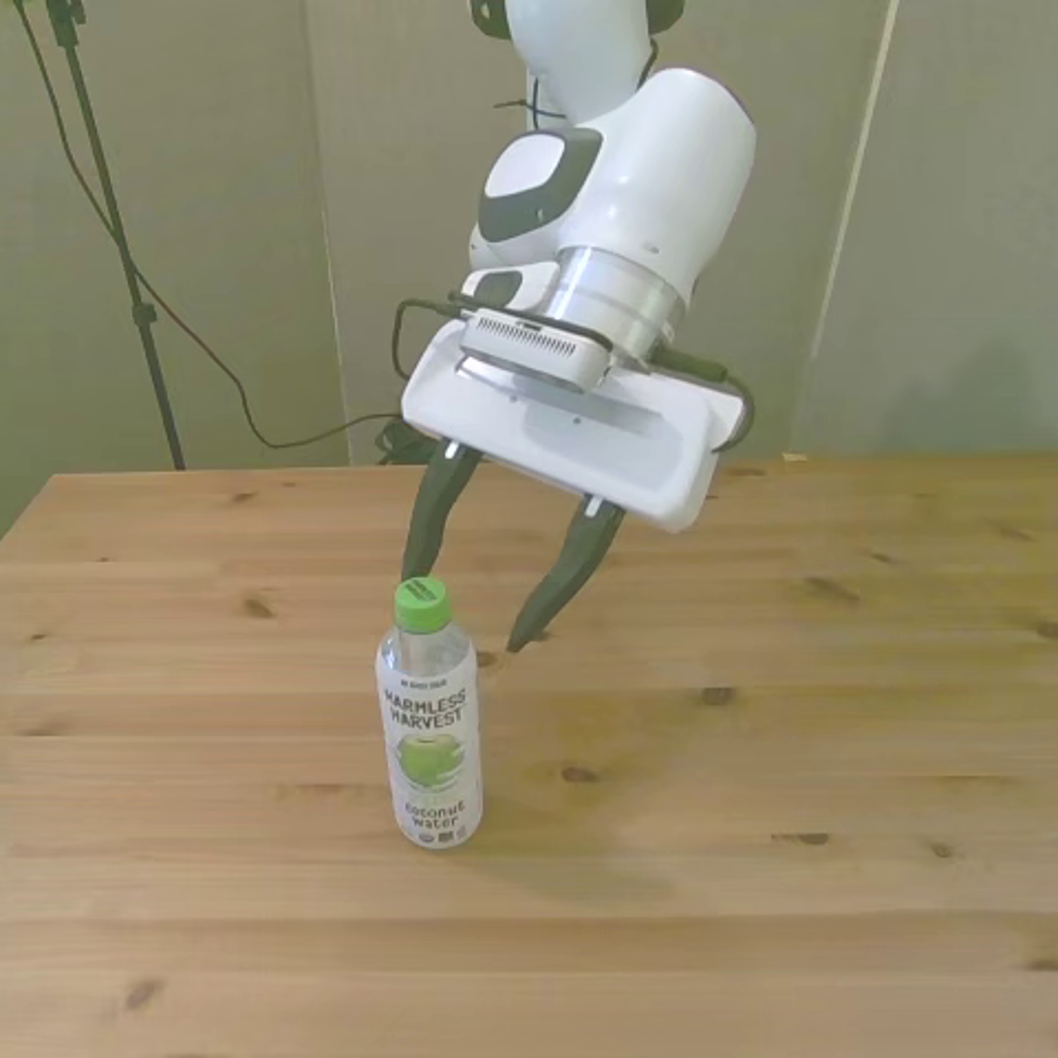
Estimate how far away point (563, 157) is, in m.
0.523
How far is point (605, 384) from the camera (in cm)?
49.3
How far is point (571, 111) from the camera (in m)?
0.697
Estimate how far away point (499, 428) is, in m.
0.519
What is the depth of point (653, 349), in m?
0.495
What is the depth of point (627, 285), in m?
0.481
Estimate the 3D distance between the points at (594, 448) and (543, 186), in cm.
17.0
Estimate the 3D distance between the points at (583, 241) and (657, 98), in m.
0.096
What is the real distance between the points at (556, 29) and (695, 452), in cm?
39.5
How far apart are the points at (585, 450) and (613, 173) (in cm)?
16.3
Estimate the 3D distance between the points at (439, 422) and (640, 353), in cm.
13.0
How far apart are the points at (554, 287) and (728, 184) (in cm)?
11.5
